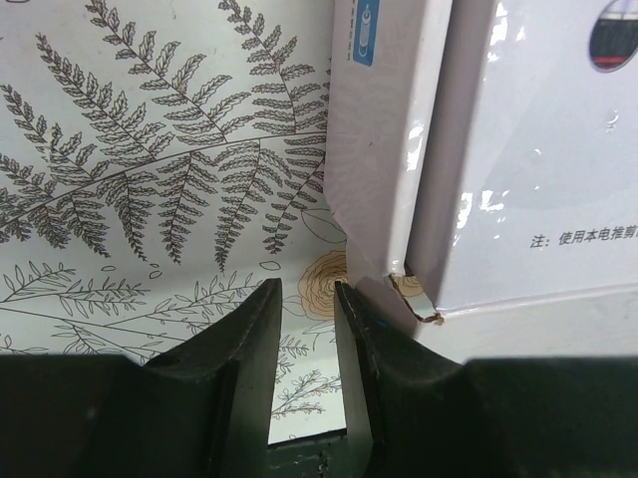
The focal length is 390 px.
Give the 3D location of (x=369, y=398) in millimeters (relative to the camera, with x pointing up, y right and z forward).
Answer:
(-28, 10, 69)

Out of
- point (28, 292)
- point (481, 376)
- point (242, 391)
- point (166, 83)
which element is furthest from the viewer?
point (28, 292)

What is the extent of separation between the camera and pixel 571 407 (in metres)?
0.03

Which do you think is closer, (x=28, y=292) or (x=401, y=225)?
(x=401, y=225)

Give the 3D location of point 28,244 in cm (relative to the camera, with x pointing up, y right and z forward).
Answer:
(-0.1, -9.9, 13.5)

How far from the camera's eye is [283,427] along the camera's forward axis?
228 millimetres

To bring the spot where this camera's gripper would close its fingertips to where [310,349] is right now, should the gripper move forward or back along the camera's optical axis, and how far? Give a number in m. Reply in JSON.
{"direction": "forward", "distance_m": 0.051}

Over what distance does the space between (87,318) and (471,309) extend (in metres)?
0.14

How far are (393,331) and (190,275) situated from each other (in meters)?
0.09

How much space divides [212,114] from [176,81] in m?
0.01

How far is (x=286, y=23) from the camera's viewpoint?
122mm

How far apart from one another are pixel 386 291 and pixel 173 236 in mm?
84

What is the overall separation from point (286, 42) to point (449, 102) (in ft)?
0.21

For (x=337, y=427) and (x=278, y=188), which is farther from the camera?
(x=337, y=427)

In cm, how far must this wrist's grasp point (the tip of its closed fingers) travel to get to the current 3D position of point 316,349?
6.4

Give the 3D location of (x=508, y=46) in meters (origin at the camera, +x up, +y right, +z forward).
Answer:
(0.038, 0.039, 0.075)

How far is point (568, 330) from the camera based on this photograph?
0.407 feet

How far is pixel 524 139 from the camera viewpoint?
84mm

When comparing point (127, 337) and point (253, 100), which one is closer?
point (253, 100)

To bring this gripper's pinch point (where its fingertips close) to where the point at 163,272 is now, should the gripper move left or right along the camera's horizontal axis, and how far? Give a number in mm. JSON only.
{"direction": "left", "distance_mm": 57}

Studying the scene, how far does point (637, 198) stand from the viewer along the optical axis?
0.10m

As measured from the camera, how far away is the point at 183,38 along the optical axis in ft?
0.38

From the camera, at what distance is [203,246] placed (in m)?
0.15

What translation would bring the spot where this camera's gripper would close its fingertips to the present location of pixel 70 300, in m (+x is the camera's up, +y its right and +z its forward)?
(-0.004, -0.092, 0.001)

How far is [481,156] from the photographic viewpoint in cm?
8.4

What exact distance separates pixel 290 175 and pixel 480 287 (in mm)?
80

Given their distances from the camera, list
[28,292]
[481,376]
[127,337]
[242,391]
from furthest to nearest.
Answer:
[127,337] → [28,292] → [242,391] → [481,376]
